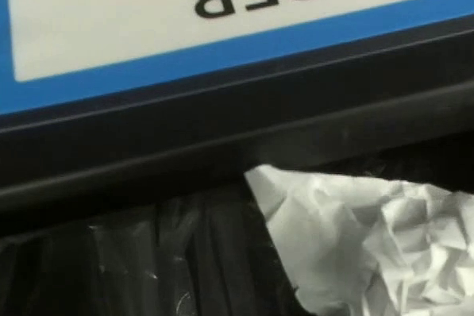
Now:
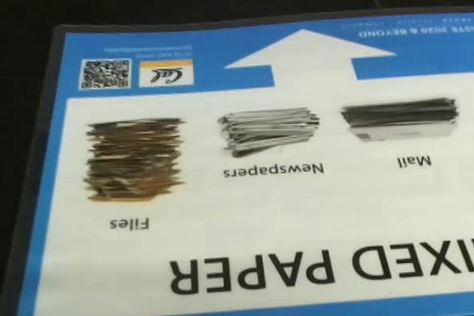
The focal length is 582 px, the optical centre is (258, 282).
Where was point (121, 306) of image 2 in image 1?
[133, 42]
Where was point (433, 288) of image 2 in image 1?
out of view
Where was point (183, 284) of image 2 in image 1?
[212, 5]
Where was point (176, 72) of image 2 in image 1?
out of view
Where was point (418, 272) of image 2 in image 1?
out of view
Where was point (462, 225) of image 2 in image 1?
out of view
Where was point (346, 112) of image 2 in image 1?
out of view
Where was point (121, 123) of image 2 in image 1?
out of view
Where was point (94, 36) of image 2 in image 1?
out of view
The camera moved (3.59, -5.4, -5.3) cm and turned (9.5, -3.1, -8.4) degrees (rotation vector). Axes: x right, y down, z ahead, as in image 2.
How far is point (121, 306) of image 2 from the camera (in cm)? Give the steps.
Match in image 1: (133, 42)
Lens distortion: small
With the camera's turn undone = (133, 42) rotated by (-9.5, 3.1, 8.4) degrees = (199, 138)
Disparity in y = 138 - 306 = -168 px
Pixels from centre = 138 - 282 = -144 px
Depth = (focal length * move down - pixels from centre * move ahead) / disparity = (582 * (-5.4) - (-144) * (-5.3)) / (-168) = (-3142.8 - 763.2) / (-168) = -3906 / (-168) = 23.2 cm
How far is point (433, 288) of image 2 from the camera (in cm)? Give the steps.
Match in image 1: out of view, so can't triangulate
Depth: about 23.5 cm
